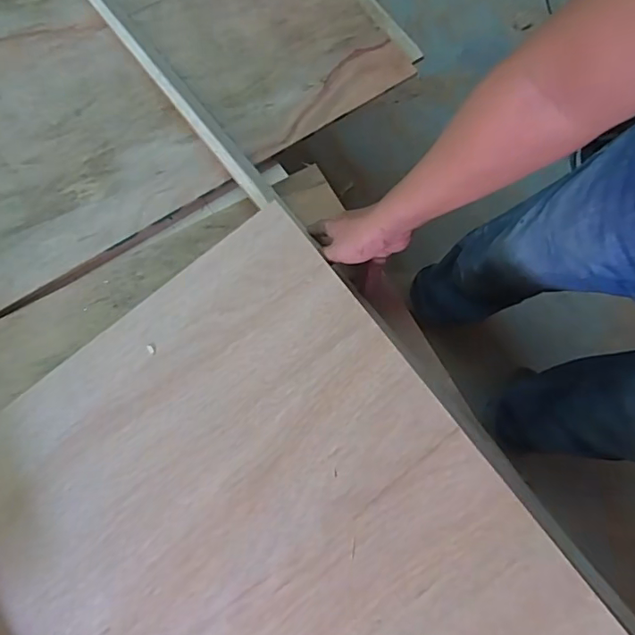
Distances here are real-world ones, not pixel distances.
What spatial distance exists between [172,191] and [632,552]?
3.554ft

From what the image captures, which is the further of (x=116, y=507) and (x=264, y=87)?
(x=264, y=87)

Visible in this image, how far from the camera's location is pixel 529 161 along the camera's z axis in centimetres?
42.8

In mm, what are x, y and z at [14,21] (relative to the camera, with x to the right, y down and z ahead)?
(-481, -471, 783)

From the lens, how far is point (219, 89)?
76.4 cm

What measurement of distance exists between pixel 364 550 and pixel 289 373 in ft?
0.649

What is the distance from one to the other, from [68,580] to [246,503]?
222 millimetres

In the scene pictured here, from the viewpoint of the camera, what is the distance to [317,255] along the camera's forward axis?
627 mm

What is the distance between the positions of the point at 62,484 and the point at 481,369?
0.868 metres

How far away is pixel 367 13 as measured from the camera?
2.648 ft

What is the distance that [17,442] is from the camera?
25.52 inches

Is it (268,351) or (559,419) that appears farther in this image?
(559,419)

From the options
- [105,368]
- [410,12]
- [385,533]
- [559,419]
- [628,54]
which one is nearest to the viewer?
[628,54]

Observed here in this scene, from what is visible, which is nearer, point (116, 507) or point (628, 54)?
point (628, 54)

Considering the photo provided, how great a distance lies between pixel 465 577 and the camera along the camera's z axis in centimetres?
56.1

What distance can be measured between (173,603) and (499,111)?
58.2cm

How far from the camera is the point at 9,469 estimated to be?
25.46 inches

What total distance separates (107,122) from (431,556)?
705 mm

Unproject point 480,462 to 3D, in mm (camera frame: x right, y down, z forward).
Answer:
(171, 148, 572)

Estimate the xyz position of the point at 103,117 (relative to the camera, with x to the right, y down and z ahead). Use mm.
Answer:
(-317, -299, 747)

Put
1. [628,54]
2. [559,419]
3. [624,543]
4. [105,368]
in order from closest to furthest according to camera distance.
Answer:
[628,54], [105,368], [559,419], [624,543]

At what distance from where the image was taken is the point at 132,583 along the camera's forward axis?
0.605 metres

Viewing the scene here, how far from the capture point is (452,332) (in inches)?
46.34
